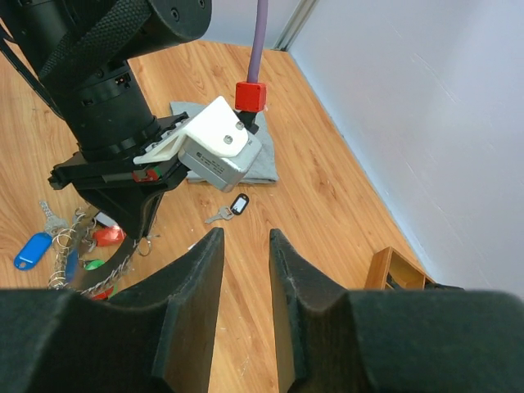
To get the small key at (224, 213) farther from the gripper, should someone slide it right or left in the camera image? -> left
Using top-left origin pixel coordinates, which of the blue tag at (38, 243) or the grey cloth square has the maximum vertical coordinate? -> the blue tag
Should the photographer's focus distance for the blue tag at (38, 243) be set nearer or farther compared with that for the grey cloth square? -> nearer
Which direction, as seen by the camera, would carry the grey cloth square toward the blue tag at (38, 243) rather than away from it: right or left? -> left
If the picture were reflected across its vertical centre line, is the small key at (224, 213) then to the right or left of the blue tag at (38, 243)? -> left
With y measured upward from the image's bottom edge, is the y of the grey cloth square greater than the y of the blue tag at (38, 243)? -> yes
